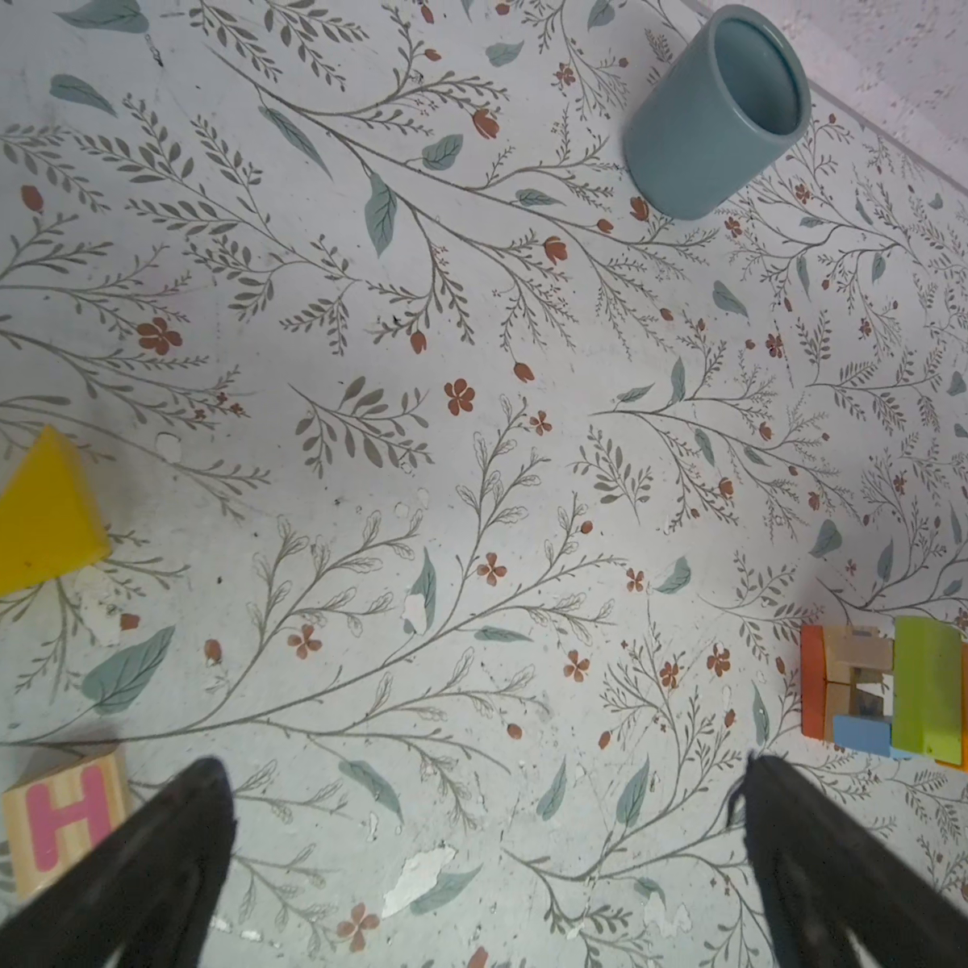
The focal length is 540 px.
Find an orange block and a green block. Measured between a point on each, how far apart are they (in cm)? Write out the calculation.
Orange block: pixel (811, 640), depth: about 32.6 cm
Green block: pixel (929, 647), depth: about 26.3 cm
Offset across the image: about 2.5 cm
Depth offset = 32.6 - 26.3 = 6.3 cm
Distance = sqrt(offset across the image^2 + depth offset^2) = sqrt(2.5^2 + 6.3^2) = 6.8 cm
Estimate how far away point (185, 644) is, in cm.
20.3
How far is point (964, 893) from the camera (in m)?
0.354
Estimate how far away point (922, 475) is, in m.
0.415
